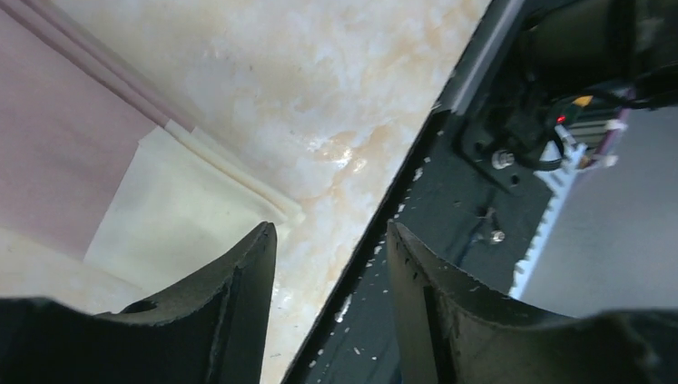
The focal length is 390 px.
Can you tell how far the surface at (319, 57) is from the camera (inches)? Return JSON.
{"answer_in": 8.6}

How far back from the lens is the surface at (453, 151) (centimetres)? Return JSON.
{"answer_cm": 26.0}

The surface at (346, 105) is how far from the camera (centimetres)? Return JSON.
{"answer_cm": 22.7}

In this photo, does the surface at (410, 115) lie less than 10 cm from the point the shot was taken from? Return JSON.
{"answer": false}

